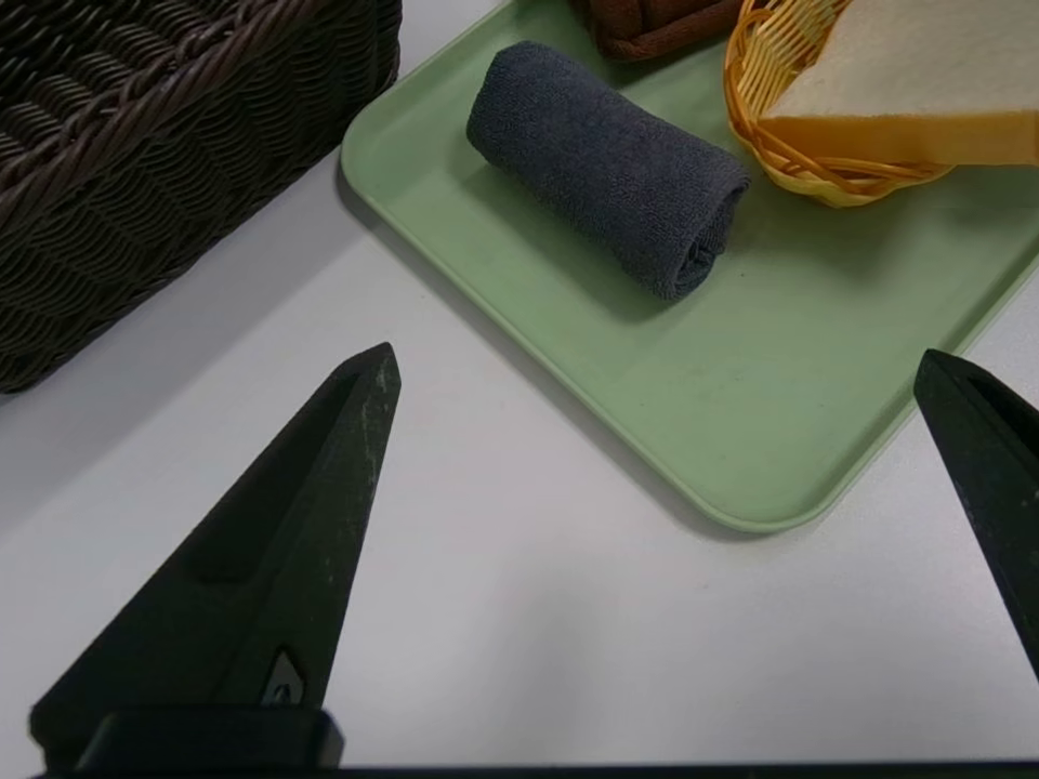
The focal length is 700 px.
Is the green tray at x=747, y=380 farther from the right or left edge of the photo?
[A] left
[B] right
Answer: A
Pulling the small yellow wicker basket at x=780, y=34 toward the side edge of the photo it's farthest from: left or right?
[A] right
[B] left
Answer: B
